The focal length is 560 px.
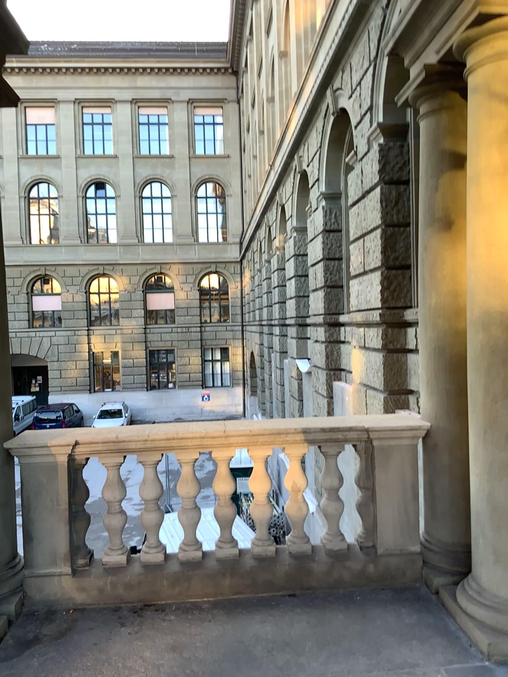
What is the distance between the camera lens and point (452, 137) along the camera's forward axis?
3.42 meters

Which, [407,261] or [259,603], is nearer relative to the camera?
[259,603]

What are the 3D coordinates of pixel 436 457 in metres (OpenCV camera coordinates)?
(1.16, 0.80, 3.56)

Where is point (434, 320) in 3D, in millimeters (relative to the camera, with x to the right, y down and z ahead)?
(1149, -70, 3568)

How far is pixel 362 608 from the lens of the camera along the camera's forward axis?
3.18 m

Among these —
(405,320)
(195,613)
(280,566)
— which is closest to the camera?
(195,613)

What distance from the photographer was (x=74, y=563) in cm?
337

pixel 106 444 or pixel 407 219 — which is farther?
pixel 407 219

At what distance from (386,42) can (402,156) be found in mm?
804

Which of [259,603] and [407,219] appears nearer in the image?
[259,603]

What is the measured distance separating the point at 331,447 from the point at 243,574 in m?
0.92

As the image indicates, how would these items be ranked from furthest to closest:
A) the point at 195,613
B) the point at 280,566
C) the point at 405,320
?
the point at 405,320, the point at 280,566, the point at 195,613

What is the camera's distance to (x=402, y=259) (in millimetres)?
3641

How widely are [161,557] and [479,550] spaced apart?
1804 millimetres

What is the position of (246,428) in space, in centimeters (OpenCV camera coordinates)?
(-4, 58, 337)

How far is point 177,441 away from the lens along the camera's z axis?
3.35 meters

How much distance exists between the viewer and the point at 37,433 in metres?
3.42

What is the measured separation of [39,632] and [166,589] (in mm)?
705

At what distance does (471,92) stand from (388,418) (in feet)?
6.14

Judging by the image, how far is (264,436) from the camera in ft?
11.1

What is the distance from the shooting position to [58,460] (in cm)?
325

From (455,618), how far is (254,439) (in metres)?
1.42

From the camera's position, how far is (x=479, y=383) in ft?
9.04
